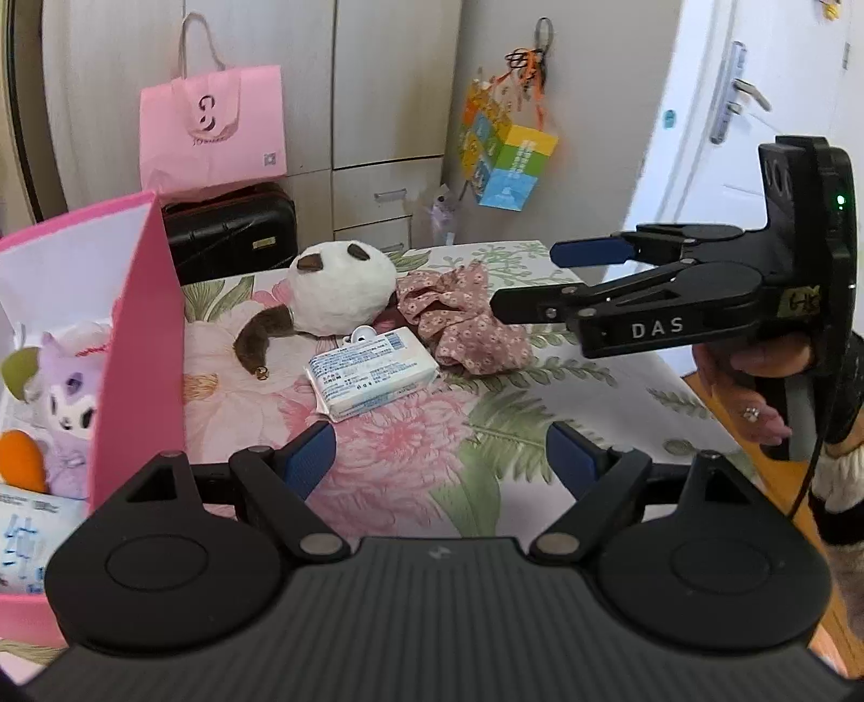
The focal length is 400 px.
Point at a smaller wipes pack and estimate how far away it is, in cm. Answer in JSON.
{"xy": [355, 378], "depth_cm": 24.4}
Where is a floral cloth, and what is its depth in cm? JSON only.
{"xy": [448, 310], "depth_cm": 27.7}
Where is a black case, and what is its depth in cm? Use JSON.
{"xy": [238, 233], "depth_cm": 70.3}
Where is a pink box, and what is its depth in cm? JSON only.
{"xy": [100, 262], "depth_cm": 23.7}
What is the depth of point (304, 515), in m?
0.070
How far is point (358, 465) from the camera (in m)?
0.224
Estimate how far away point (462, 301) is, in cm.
27.1
